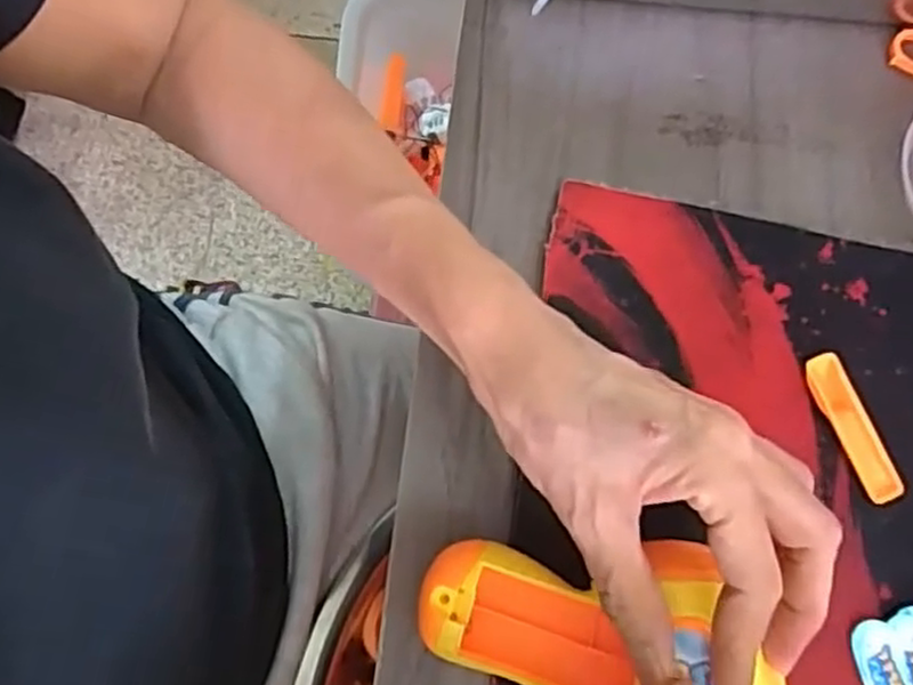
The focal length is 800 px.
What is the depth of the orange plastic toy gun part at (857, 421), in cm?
33.9
